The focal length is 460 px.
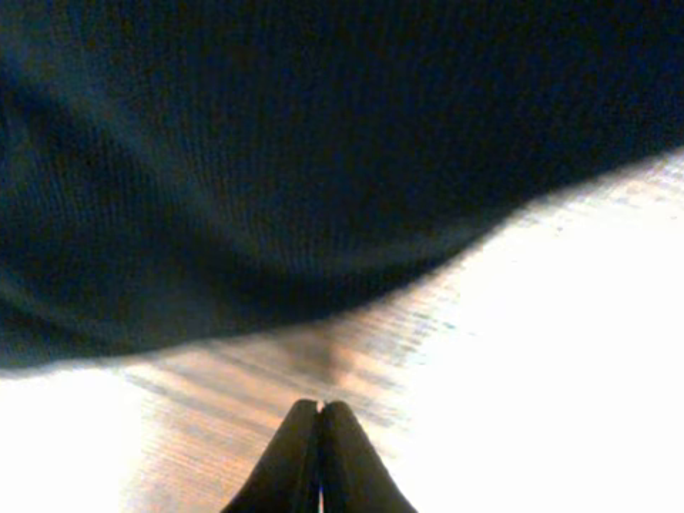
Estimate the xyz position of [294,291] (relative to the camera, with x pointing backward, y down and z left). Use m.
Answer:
(-0.099, 0.007, 0.010)

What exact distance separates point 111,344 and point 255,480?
73mm

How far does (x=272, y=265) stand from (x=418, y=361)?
3.7 centimetres

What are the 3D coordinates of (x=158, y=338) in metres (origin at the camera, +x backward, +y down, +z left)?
(-0.111, 0.020, 0.045)

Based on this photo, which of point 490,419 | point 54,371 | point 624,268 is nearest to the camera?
point 624,268

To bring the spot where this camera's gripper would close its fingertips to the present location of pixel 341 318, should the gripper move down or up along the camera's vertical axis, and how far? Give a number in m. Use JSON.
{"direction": "up", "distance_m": 0.021}

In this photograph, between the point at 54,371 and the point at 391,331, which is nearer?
the point at 391,331

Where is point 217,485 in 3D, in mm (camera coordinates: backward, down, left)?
(-133, 67, 36)

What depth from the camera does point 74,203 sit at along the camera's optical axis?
0.103 m

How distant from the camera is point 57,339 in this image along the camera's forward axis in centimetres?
11.9

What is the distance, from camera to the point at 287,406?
0.113m

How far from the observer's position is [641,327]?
8.6 cm

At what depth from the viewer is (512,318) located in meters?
0.091

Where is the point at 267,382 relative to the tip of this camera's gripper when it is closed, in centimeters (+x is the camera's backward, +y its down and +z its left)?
(-1.7, -0.4, 1.3)

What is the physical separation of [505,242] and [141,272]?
3.15 inches

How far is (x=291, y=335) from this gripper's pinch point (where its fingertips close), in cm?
2.0

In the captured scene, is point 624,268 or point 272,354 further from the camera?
point 272,354

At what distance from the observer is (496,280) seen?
0.289ft

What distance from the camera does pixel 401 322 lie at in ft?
0.317

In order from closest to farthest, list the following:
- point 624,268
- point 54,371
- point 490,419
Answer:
point 624,268 → point 490,419 → point 54,371

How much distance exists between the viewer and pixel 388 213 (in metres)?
0.087

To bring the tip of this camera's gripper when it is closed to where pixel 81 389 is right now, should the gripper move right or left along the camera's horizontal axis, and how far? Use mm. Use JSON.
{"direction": "left", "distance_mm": 70}

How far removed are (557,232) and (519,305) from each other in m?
0.016

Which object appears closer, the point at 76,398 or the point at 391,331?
the point at 391,331

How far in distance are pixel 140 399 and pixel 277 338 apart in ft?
0.163

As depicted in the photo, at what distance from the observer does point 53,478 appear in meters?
0.152
